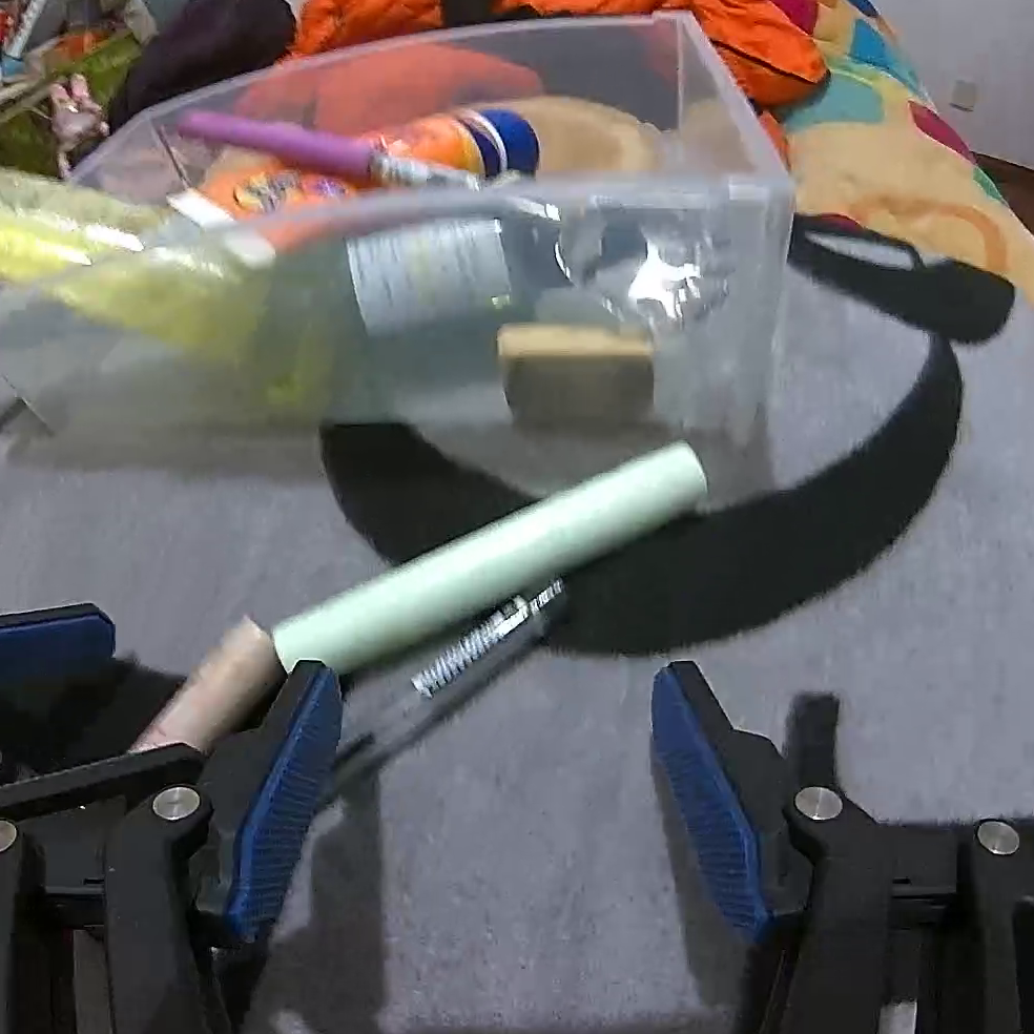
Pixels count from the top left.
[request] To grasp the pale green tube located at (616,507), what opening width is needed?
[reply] 16 mm.
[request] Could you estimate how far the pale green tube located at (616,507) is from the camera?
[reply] 145 mm.
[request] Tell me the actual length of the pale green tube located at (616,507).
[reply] 105 mm.
